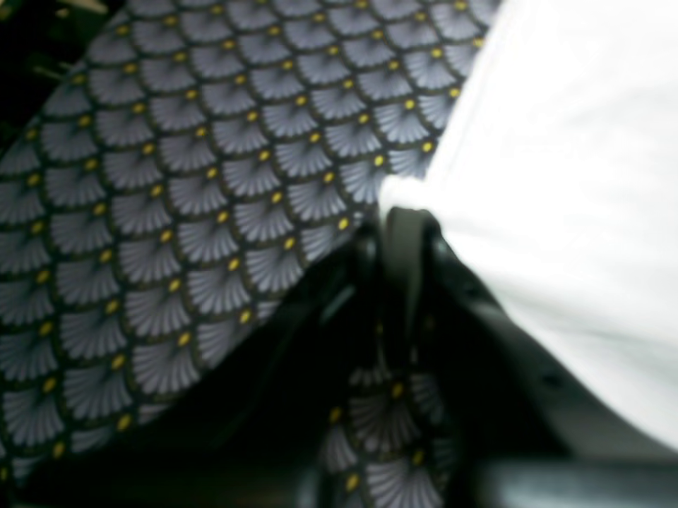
[INFO] pixel [61, 307]-pixel [382, 487] closer to camera: pixel [382, 487]
[INFO] pixel [246, 123] camera distance: 0.224 metres
[INFO] pixel [84, 259] camera distance: 0.208 metres
[INFO] camera range to pixel [381, 479]: 0.159 metres
